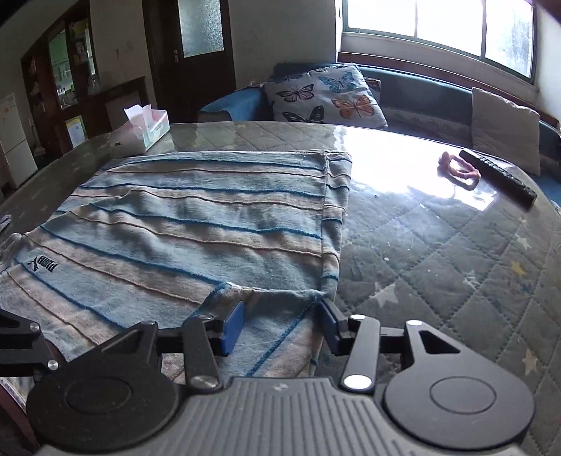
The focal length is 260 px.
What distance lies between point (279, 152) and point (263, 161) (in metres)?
0.034

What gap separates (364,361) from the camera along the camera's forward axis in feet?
0.215

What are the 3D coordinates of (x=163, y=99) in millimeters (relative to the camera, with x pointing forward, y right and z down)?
(2060, -1140, -1397)

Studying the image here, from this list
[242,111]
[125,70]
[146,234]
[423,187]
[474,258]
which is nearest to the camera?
[474,258]

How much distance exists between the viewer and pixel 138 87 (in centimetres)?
189.5

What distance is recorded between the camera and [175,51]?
1.878 metres

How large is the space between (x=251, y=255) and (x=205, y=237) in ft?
0.181

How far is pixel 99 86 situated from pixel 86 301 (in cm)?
301.8

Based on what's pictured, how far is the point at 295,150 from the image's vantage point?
1.251ft

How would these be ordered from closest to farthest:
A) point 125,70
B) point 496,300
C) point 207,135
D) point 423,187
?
point 496,300, point 423,187, point 207,135, point 125,70

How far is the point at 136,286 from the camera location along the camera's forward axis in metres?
0.198

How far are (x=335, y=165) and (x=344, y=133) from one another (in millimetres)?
162

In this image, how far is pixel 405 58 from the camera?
1.680m

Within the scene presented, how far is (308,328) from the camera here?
15.4 centimetres

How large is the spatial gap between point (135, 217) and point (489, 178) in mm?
530

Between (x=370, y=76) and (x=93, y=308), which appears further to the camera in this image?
(x=370, y=76)

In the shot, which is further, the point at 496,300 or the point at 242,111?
the point at 242,111

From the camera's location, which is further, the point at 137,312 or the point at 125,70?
the point at 125,70

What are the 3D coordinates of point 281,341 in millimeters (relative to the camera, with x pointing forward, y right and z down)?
(149, 0, 59)

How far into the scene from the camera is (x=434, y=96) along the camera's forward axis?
1.294 m

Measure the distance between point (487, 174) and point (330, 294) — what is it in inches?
14.96

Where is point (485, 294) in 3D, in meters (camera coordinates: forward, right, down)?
(0.170, 0.176, 0.044)

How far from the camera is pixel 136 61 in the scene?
1.766 m
